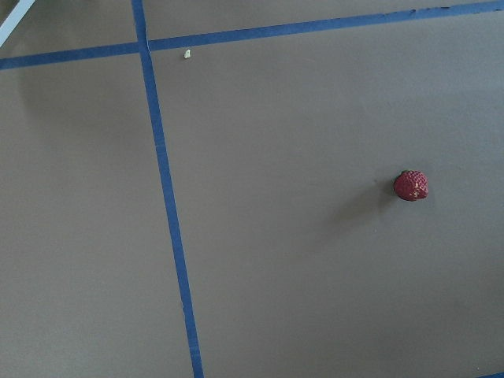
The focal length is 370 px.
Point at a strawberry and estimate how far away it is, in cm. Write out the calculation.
Position in the image: (410, 185)
Edges: (411, 171), (411, 201)
Span in pixels = 201 - 171 = 30 px
Real span ≈ 2.9 cm
Distance from the camera = focal length · real span / span in pixels = 370 · 2.9 / 30 = 35.8 cm
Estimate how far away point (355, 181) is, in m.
0.370
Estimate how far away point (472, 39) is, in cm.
36.6
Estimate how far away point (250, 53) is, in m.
0.349
